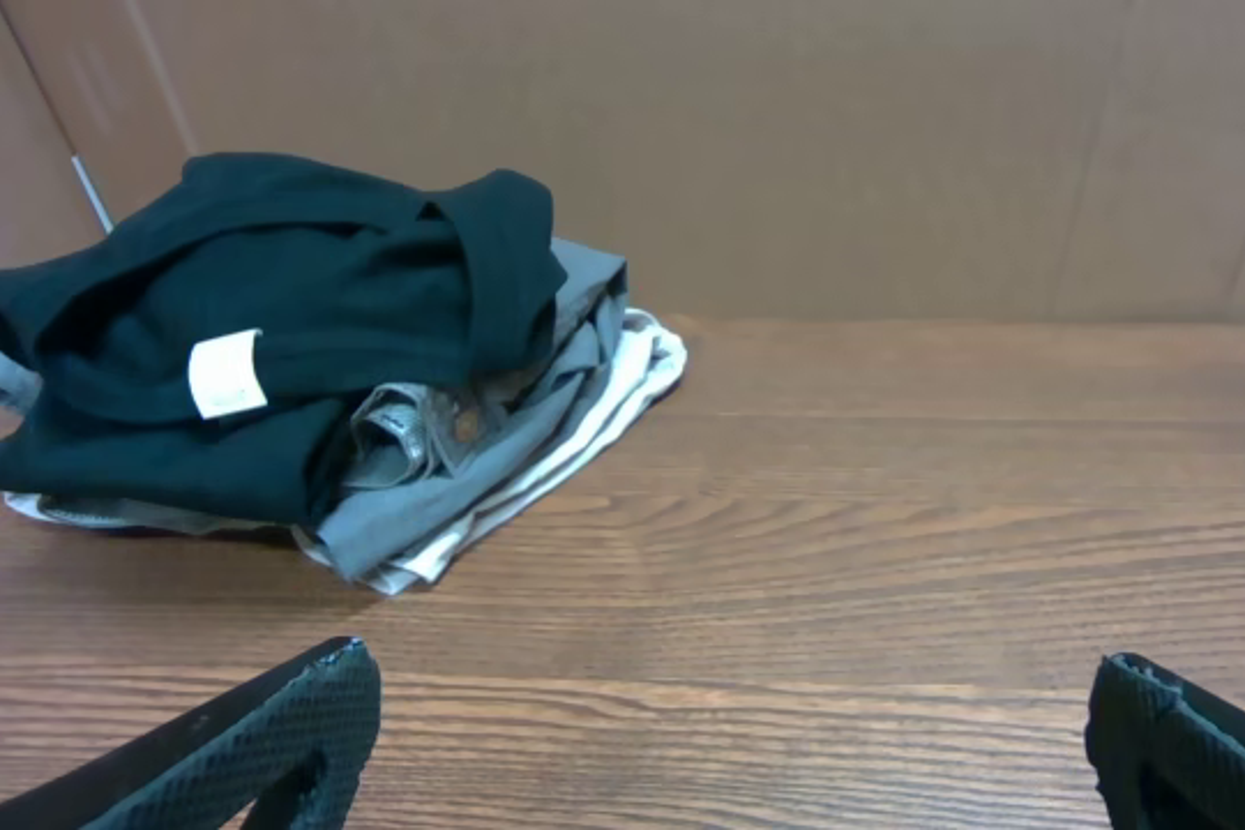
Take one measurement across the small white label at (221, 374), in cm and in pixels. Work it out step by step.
True span: about 2.6 cm
Edges: (189, 378), (253, 372)
Span in the image = sqrt((253 - 189)^2 + (378 - 372)^2) = 64 px
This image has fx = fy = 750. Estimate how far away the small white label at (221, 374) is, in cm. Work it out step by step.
Distance from the camera = focal length * true span / span in the image = 750 * 2.6 / 64 = 30.5 cm
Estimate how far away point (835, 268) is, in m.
0.596
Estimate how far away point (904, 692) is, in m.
0.294
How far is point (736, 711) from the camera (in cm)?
28.8
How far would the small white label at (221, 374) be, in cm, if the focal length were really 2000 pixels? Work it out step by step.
Distance from the camera = focal length * true span / span in the image = 2000 * 2.6 / 64 = 81.2 cm
